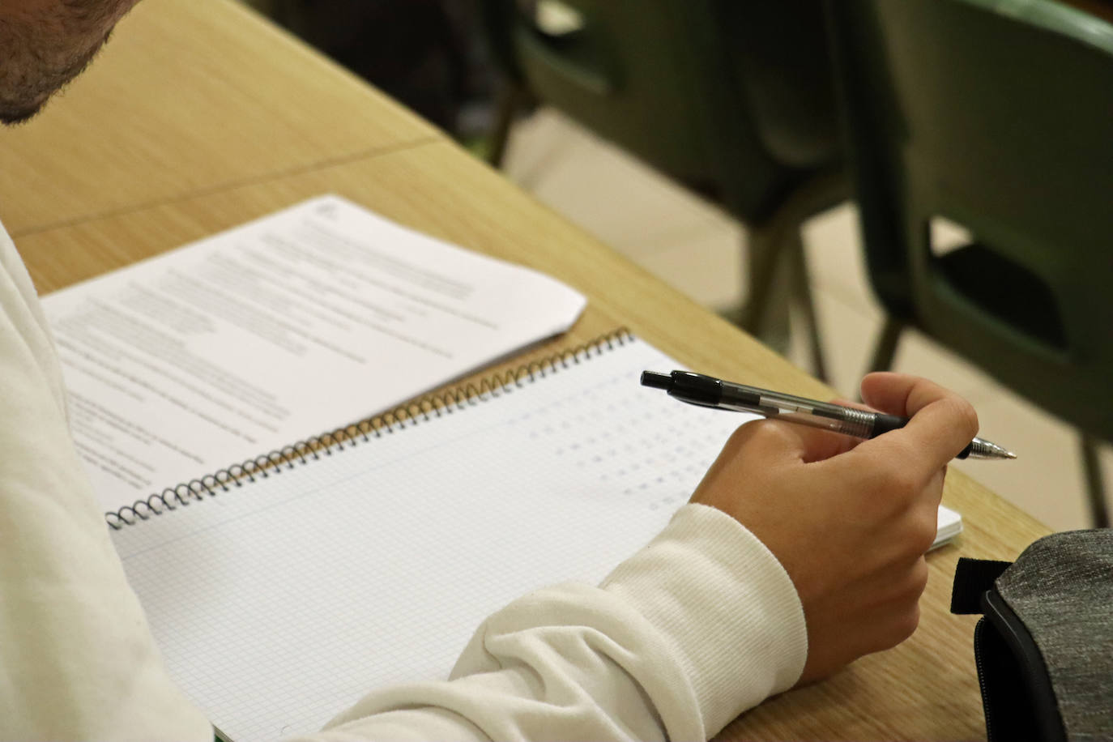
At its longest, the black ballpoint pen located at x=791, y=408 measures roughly 139 mm.
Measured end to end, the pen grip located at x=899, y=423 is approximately 36 mm.
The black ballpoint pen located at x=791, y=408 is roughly 10 mm across.
